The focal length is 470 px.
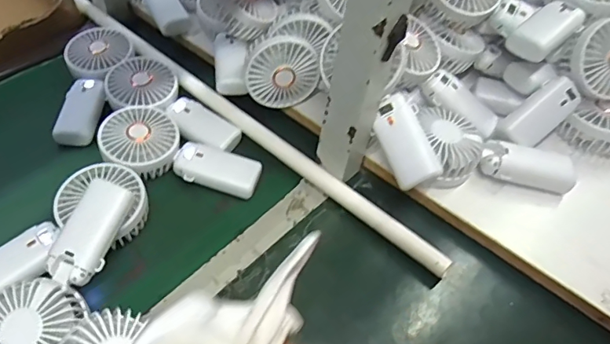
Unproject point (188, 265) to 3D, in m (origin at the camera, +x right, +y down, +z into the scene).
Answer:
(-0.122, 0.097, 0.483)

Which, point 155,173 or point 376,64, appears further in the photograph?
point 155,173

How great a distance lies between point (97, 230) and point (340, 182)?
9.82 inches

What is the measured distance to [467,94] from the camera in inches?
22.33

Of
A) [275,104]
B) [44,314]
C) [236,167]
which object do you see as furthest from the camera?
[275,104]

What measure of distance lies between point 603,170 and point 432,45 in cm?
23.6

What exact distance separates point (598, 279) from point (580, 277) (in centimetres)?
1.7

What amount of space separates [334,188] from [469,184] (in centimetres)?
14.7

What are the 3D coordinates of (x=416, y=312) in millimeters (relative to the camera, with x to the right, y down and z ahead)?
(102, 131, 460)

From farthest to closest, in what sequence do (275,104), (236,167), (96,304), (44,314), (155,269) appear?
(275,104) > (236,167) > (155,269) > (96,304) > (44,314)

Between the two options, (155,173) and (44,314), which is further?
(155,173)

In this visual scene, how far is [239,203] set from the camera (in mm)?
517

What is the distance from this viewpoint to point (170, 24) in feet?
2.05

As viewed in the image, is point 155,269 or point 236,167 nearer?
point 155,269

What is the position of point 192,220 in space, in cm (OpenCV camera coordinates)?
(-12.3, 5.2, 50.1)

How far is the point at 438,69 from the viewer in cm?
56.5

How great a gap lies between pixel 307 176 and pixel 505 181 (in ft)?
0.69

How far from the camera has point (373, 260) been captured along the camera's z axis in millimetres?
487

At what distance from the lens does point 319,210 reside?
513mm

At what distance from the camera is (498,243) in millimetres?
493

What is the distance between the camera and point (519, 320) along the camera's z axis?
1.539 ft

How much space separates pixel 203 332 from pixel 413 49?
1.448 ft

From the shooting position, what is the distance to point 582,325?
1.537 ft
